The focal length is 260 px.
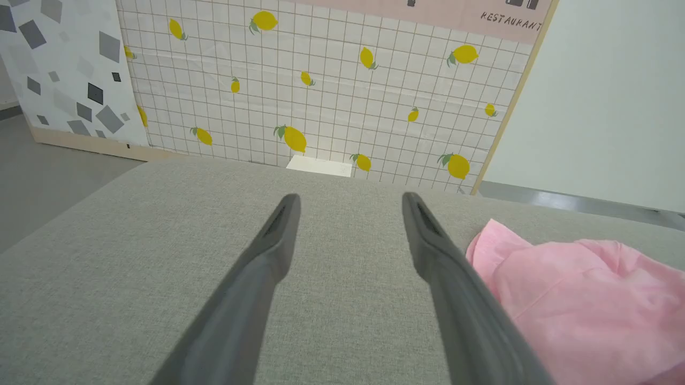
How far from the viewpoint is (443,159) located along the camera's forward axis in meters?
0.903

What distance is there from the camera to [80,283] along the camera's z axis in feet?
0.715

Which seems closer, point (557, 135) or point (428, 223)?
point (428, 223)

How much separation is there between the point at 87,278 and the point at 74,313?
0.036m

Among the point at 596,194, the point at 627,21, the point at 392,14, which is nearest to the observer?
the point at 392,14

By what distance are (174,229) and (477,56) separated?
84.1 cm

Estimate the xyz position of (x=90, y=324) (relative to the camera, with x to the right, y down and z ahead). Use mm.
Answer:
(-191, 109, 189)

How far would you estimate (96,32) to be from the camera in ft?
2.571

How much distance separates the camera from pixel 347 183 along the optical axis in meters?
0.421

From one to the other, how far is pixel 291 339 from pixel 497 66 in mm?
867

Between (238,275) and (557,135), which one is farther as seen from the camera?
(557,135)

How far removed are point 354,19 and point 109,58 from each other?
0.801 meters

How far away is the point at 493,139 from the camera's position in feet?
2.785

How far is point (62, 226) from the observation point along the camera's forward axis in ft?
0.910

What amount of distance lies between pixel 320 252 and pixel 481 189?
108.6 centimetres

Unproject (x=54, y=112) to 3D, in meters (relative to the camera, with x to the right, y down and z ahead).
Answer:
(-1.098, -0.269, 0.950)

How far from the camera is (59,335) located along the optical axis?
180 mm

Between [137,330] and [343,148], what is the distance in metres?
0.784

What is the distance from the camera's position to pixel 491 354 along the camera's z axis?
52mm

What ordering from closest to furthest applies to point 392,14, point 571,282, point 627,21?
point 571,282
point 392,14
point 627,21

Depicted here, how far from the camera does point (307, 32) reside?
0.747m

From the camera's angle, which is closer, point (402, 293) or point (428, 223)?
point (428, 223)

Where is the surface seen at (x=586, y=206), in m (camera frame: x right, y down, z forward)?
(1.108, 0.108, 1.139)
